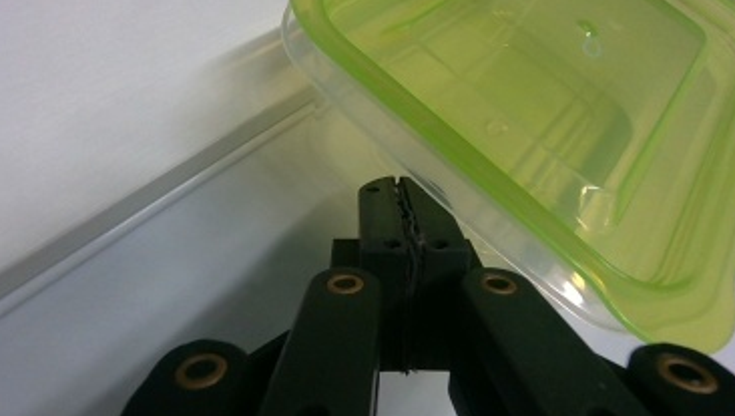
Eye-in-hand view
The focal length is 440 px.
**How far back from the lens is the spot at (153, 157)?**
10.5 cm

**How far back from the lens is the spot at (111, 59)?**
11.5 cm

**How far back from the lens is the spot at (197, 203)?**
11.6 cm

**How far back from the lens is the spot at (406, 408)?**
10.6 cm

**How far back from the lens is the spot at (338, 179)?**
13.3 cm

